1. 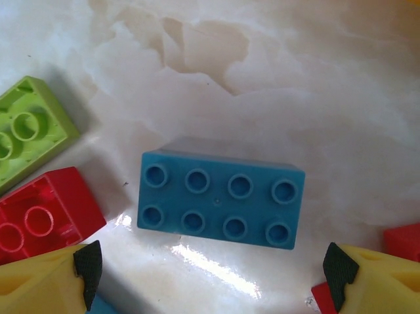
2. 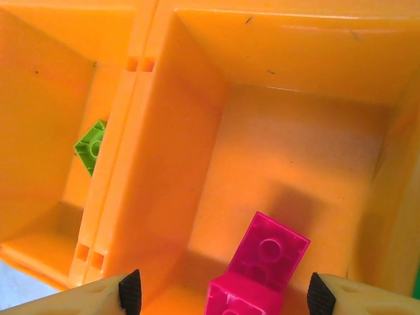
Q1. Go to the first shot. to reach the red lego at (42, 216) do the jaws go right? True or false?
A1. False.

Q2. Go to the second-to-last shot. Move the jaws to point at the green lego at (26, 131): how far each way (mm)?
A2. 84 mm left, 34 mm up.

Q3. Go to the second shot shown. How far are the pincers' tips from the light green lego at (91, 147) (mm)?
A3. 165 mm.

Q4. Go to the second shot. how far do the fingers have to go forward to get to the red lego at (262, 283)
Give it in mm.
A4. 46 mm.

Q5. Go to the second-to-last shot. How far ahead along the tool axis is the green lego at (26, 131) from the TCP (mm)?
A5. 42 mm.

